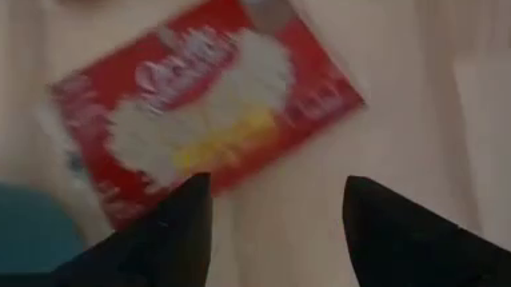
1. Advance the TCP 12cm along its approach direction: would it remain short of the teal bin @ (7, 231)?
No
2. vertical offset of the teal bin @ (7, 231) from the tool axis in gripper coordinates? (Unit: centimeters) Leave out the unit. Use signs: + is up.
-6.6
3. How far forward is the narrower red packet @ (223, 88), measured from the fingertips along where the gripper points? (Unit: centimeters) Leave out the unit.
15.0
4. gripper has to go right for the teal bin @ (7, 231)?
No
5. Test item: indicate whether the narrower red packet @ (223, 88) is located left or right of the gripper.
left
